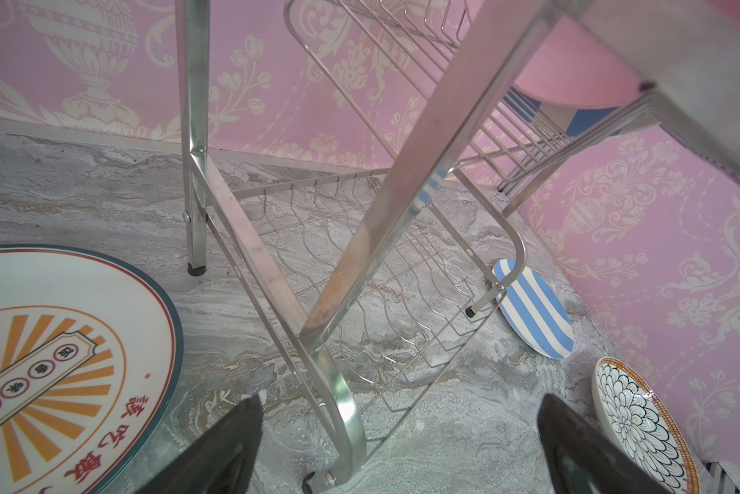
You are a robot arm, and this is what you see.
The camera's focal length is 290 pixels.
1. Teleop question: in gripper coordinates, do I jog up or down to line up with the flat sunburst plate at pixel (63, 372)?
Down
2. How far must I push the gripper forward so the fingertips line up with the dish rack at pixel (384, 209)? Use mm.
Approximately 25 mm
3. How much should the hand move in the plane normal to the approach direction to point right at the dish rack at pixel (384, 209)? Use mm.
Left by 5 mm, up by 57 mm
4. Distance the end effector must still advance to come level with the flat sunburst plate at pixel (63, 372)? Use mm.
Approximately 86 mm
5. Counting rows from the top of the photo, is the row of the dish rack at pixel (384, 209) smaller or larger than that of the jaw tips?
Smaller
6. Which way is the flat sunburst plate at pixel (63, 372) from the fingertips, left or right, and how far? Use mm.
Left by 249 mm
